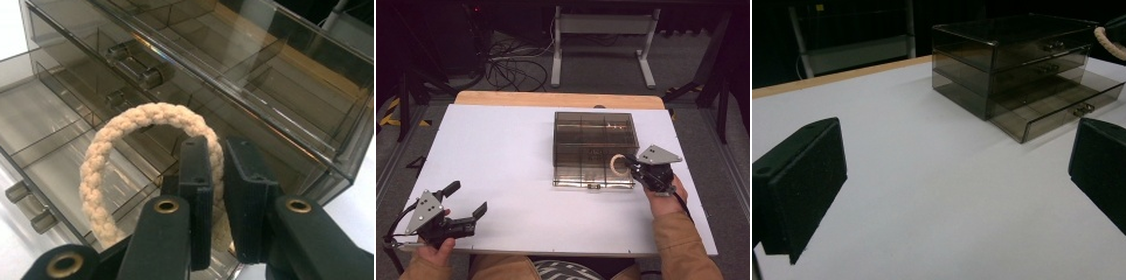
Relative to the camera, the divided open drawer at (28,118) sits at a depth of 220 millimetres.
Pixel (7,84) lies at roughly 230 millimetres from the camera.
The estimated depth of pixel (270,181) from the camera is 70 millimetres.
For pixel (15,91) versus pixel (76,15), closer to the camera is pixel (76,15).
